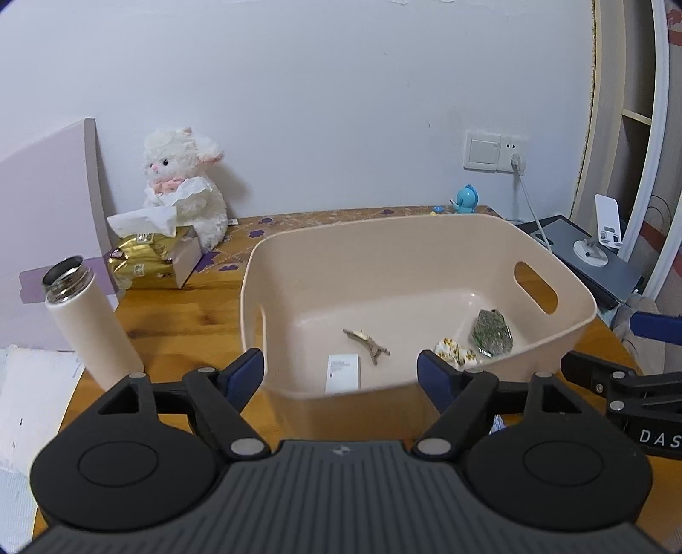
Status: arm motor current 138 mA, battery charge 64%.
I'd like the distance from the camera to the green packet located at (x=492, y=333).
32.5 centimetres.

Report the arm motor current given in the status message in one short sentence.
The arm motor current is 138 mA.

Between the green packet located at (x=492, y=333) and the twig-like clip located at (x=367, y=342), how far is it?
14.2 centimetres.

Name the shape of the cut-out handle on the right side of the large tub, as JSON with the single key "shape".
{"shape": "oval"}

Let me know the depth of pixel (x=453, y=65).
50.7 centimetres.

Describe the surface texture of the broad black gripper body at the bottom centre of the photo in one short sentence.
It is covered in straight parallel ridges.

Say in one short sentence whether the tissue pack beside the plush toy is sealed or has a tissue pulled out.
It has a tissue pulled out of the top.

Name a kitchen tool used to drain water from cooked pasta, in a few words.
A colander

